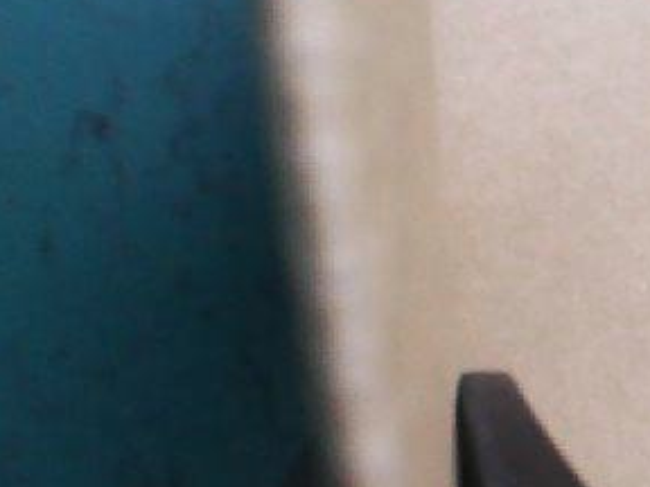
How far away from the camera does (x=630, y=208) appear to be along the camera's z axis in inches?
6.31

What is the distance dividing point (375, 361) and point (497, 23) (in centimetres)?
5.3

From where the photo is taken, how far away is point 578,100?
15.7cm

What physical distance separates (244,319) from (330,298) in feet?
0.056

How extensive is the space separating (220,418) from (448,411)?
0.037m

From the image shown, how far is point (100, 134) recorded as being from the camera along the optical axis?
0.554ft

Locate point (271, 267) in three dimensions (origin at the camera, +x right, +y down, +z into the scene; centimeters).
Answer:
(-0.8, 0.3, 16.9)

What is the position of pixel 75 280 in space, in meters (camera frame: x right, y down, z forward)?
(-0.038, 0.005, 0.174)

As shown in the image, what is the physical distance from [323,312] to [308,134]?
0.027m

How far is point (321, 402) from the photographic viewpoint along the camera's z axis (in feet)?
0.570

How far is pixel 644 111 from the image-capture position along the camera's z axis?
15.7 cm

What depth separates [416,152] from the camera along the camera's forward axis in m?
0.159

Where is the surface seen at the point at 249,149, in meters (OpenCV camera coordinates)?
(-0.011, -0.014, 0.165)

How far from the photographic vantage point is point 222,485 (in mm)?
182

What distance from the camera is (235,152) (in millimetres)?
166

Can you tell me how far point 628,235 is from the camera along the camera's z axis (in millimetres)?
161

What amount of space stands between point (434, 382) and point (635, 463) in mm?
34
